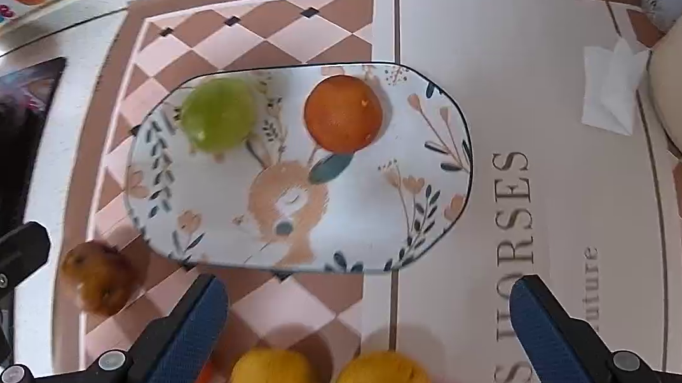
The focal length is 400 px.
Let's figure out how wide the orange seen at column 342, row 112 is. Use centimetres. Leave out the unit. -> 5
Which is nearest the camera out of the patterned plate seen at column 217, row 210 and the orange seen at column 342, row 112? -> orange
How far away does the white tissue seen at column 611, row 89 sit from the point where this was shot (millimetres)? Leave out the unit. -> 277
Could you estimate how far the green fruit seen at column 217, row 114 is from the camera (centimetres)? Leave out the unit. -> 27
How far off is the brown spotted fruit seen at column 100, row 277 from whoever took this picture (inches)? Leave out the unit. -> 9
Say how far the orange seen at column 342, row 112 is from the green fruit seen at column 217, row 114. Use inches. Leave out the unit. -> 4
